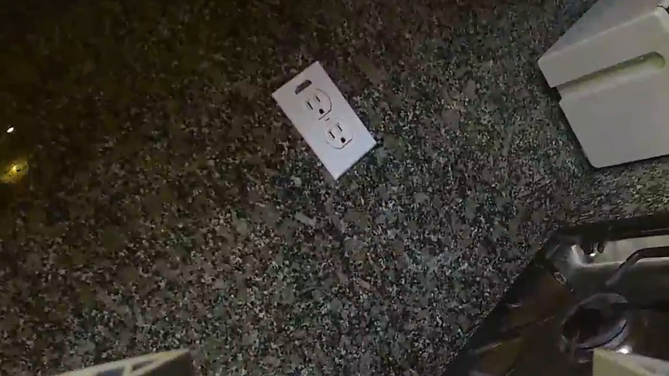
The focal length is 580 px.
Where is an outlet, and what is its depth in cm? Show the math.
Pixel: (313, 101)
Edge pixels: (294, 77), (356, 161)
Apparent size = sqrt((356 - 294)^2 + (161 - 77)^2) = 104 px
Actual size: about 11.1 cm
Distance from the camera = focal length * actual size / apparent size = 580 * 11.1 / 104 = 61.9 cm
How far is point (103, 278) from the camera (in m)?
0.50
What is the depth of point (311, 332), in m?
0.59
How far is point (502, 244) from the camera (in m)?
0.74
